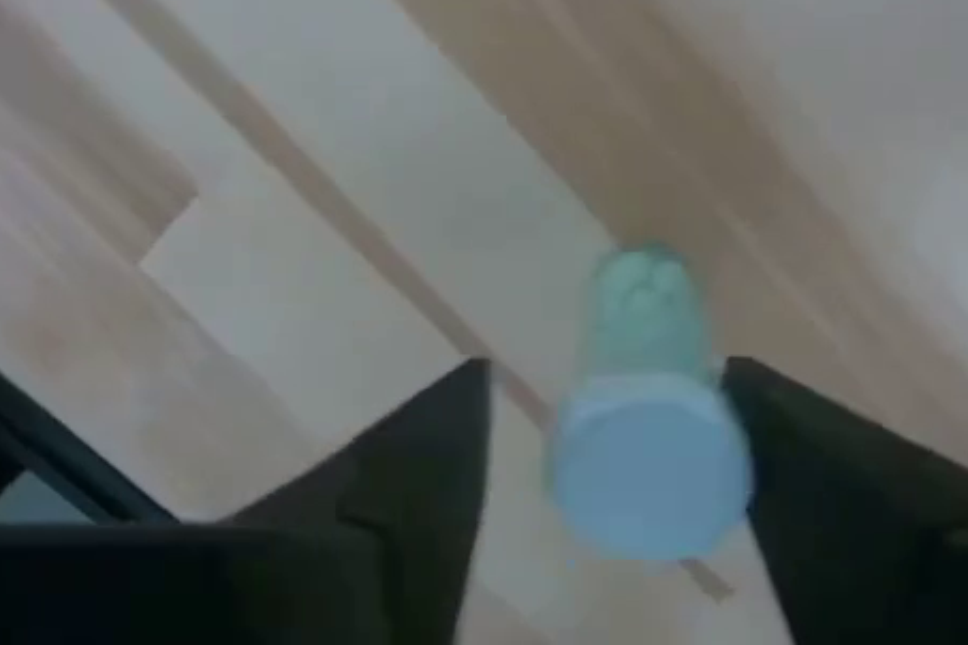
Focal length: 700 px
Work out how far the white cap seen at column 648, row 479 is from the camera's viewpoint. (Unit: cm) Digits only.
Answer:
9.1
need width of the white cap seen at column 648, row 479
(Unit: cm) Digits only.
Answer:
2.6
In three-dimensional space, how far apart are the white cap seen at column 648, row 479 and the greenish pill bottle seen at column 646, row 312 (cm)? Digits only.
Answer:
3.3
